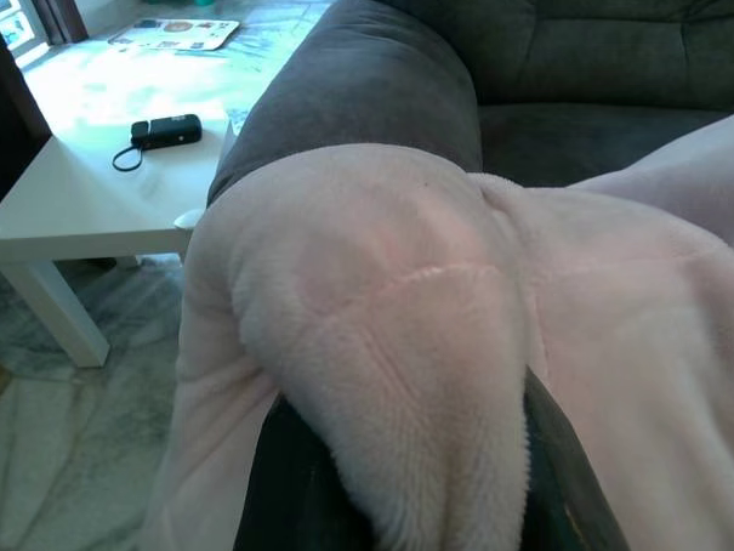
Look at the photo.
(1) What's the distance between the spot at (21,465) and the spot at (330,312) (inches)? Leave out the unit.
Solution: 41
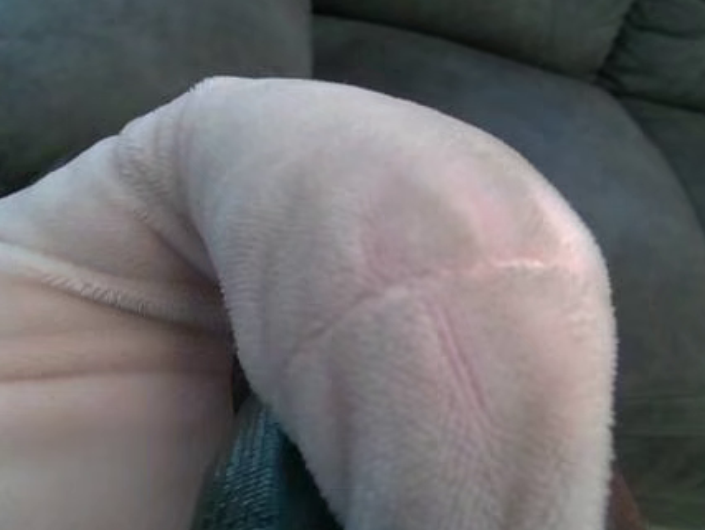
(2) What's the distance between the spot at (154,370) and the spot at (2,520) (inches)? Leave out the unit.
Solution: 1
